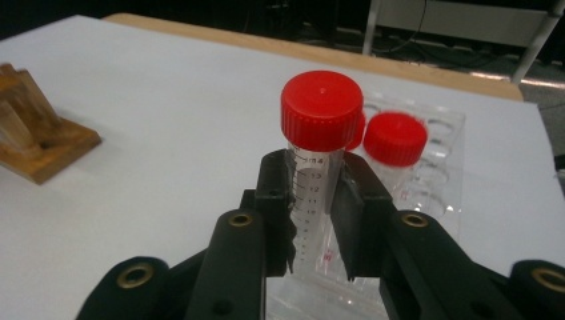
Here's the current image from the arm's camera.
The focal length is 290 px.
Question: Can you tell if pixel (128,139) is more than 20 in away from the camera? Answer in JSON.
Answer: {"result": false}

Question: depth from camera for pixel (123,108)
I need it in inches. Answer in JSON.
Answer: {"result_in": 13.5}

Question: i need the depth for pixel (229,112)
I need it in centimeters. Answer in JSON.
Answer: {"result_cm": 33.3}

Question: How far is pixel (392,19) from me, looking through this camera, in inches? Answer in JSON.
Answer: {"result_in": 60.2}

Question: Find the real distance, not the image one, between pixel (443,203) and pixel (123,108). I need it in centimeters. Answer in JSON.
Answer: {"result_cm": 35.0}

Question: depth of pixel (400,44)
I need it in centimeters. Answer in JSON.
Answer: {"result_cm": 192.0}

